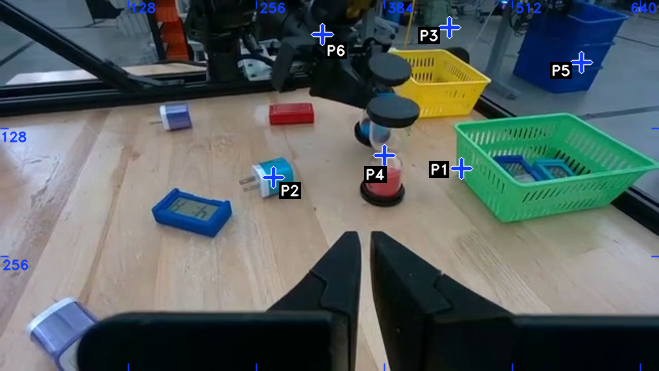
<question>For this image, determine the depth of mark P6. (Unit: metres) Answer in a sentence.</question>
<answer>The range from the camera to mark P6 is 0.36 m.</answer>
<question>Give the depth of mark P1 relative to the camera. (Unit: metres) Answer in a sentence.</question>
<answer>Mark P1 appears at a camera distance of 0.36 m.</answer>
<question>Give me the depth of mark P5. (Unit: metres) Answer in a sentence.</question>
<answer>The camera sees mark P5 at a depth of 2.54 m.</answer>
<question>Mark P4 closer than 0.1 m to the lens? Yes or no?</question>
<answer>No</answer>
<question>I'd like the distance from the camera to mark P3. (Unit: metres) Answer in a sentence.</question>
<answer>The camera is separated from mark P3 by 3.77 m.</answer>
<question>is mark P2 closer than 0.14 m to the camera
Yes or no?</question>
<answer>No</answer>
